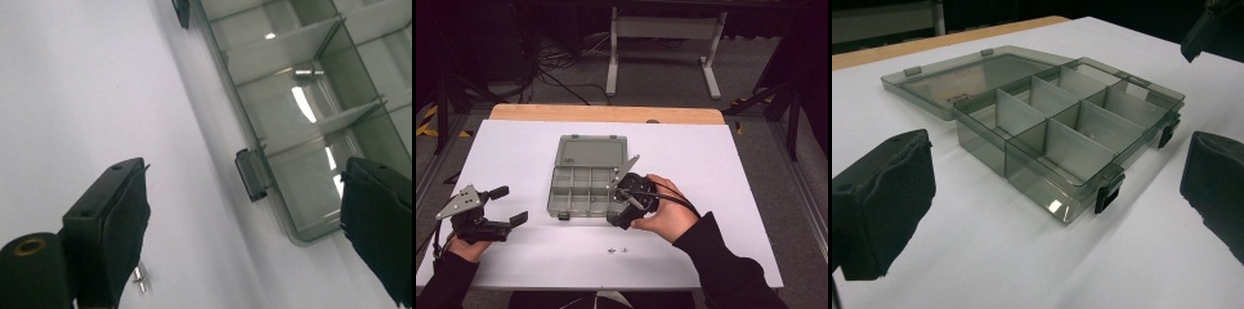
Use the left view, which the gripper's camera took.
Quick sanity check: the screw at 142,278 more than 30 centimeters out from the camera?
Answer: no
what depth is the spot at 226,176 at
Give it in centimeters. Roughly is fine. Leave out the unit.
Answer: 19
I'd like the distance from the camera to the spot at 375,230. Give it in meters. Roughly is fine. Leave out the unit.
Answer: 0.07
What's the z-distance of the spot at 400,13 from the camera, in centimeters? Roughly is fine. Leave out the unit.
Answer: 17
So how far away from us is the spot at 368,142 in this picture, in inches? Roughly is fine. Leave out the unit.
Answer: 7
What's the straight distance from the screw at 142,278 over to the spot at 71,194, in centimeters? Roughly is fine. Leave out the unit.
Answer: 7
